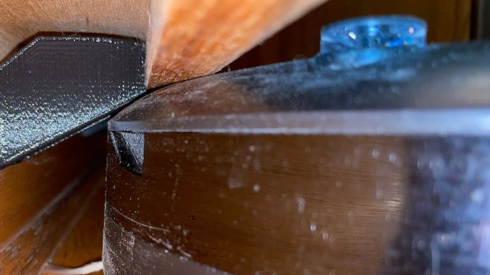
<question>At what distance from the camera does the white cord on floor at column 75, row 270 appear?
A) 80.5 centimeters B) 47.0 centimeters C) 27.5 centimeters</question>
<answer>C)</answer>
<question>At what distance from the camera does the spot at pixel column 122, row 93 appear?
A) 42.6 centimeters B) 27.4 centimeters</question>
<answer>B)</answer>
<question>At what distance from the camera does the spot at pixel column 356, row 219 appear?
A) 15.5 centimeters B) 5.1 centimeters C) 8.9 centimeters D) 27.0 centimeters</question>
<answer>A)</answer>
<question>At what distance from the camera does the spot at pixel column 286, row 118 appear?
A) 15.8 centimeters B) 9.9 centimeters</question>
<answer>A)</answer>
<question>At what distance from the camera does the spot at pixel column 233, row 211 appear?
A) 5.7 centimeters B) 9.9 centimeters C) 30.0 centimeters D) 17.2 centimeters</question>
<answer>D)</answer>
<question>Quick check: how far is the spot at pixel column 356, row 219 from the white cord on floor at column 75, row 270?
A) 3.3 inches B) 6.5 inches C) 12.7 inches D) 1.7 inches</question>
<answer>B)</answer>
